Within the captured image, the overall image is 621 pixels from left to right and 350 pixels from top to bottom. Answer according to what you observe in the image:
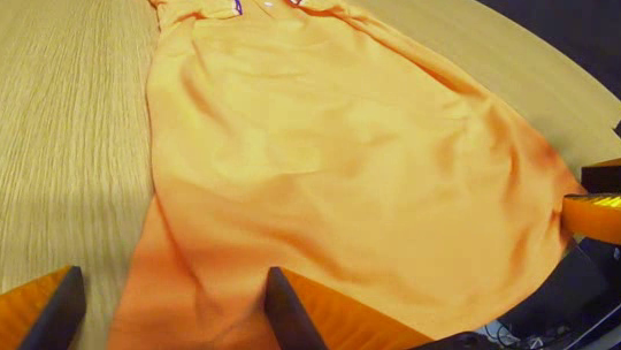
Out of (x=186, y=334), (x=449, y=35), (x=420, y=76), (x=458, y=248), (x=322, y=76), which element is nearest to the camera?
(x=186, y=334)

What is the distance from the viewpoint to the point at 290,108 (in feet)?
0.863

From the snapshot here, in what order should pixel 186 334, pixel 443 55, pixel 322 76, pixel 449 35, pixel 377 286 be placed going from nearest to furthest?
1. pixel 186 334
2. pixel 377 286
3. pixel 322 76
4. pixel 443 55
5. pixel 449 35

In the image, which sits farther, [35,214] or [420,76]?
[420,76]

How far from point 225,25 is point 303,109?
16.3 centimetres

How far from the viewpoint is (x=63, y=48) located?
26.8 centimetres

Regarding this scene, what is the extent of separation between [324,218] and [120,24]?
1.028ft

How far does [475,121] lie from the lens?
312mm

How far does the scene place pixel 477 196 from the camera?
0.247m

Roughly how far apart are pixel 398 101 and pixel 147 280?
247mm

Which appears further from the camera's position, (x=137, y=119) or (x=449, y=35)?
(x=449, y=35)

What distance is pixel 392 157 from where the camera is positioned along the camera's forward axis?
0.252 m

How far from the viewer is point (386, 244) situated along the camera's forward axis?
199mm

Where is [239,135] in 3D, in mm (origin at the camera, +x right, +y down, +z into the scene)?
(-45, -29, 232)

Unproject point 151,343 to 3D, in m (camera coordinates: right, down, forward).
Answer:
(-0.058, 0.083, 0.130)

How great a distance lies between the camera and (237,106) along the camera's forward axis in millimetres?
251

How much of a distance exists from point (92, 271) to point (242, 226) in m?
0.077

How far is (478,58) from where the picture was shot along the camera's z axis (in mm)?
446

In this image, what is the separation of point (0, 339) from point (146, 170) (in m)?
0.140

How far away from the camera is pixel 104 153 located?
0.194 meters

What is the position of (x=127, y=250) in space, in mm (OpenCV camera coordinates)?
(-84, 43, 157)

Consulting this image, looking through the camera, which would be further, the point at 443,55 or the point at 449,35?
the point at 449,35

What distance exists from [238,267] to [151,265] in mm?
41
